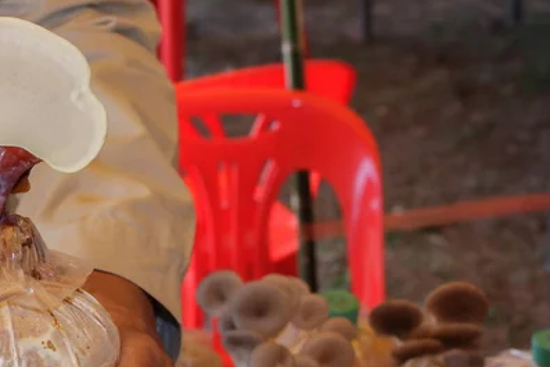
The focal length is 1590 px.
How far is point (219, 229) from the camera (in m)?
3.053
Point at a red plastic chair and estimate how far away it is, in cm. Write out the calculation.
Position in the image: (263, 173)
Endpoints: (180, 146), (380, 220)
Size in pixels = √((380 - 180)² + (220 - 146)²) = 213 px
Physical size ≈ 40.0 cm
Distance from the camera = focal length · physical size / size in pixels = 1590 · 40.0 / 213 = 298.6 cm
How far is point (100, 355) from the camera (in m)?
1.657
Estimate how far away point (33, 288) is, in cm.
165.0
